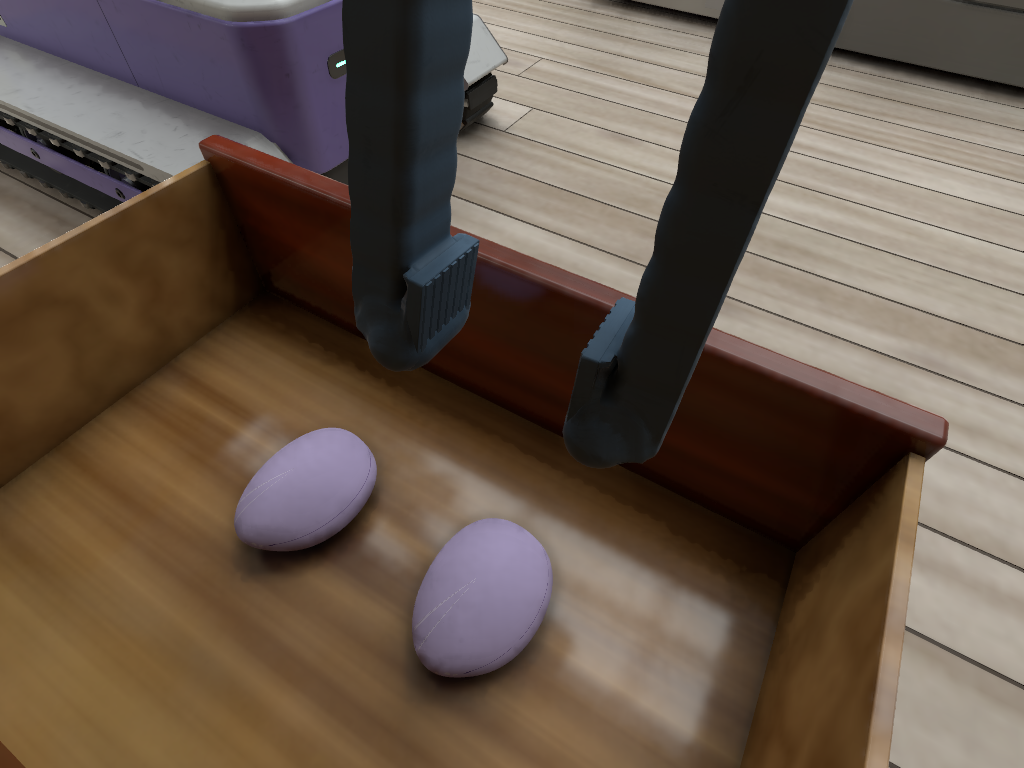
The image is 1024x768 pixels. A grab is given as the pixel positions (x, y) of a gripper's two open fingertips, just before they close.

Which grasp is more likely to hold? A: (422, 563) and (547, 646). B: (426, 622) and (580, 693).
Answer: A

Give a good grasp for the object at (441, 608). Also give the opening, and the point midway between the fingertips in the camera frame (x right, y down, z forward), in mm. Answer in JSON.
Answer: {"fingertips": [[418, 561], [551, 649]], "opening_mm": 89, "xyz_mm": [-17, 123, 304]}

